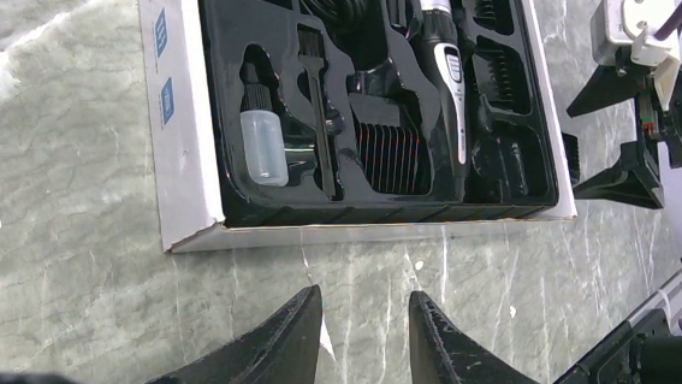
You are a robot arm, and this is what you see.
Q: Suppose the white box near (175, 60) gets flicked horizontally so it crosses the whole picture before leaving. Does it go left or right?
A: Right.
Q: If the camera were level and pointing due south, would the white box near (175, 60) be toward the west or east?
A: East.
